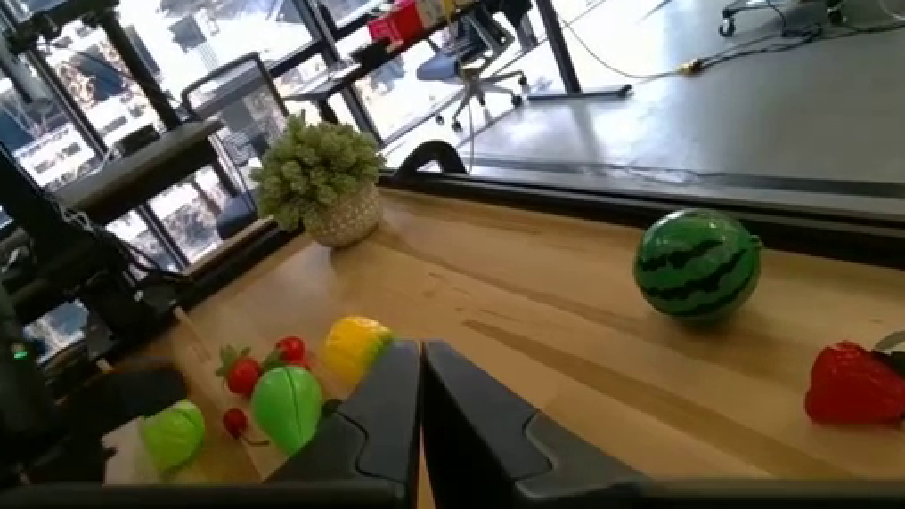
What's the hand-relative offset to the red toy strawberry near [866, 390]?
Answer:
7.4 in right / 2.8 in down / 4.0 in forward.
